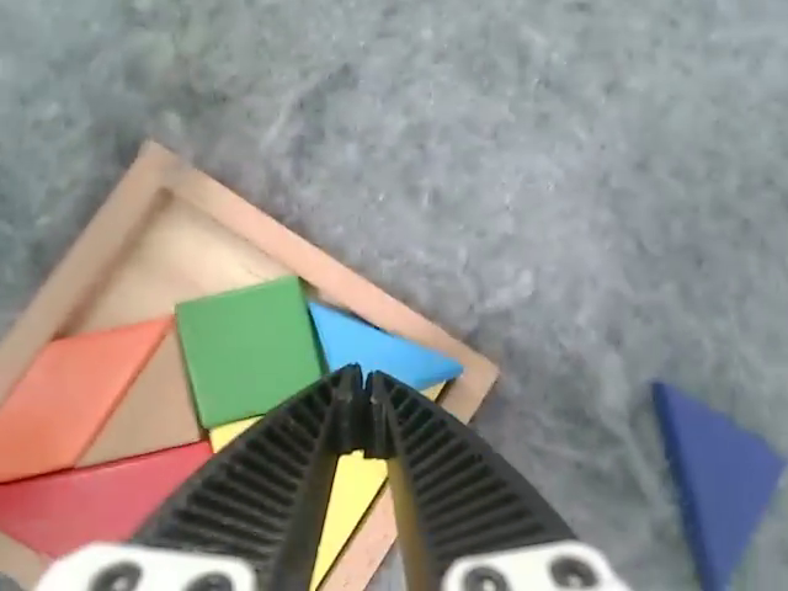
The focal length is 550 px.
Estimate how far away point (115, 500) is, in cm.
15.2
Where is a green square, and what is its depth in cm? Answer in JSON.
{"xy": [248, 349], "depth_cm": 15.7}
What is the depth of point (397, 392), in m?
0.120
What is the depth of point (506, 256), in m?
0.176
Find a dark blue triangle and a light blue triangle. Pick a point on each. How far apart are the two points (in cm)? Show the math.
Dark blue triangle: pixel (714, 473), depth: about 17.0 cm
Light blue triangle: pixel (388, 349), depth: about 16.0 cm
Gap in the image plane: about 10.7 cm
Depth gap = 17.0 - 16.0 = 1.0 cm
Total distance = sqrt(gap in the image plane^2 + depth gap^2) = sqrt(10.7^2 + 1.0^2) = 10.7 cm
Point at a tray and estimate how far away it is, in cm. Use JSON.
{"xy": [314, 261], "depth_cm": 16.4}
